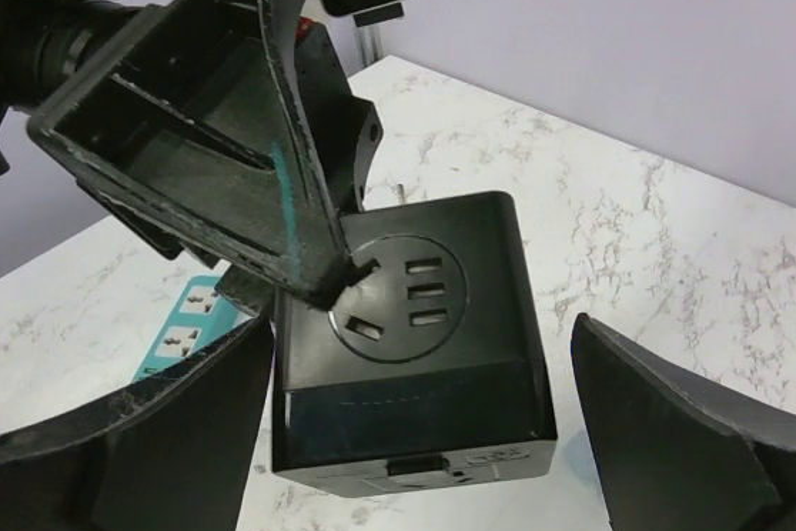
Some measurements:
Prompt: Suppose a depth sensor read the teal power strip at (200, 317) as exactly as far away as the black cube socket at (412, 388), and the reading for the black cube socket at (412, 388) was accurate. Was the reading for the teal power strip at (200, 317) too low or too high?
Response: too low

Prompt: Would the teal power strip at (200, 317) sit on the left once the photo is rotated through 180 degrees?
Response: no

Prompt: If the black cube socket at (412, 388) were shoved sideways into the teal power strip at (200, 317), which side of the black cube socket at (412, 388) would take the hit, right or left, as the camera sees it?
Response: left

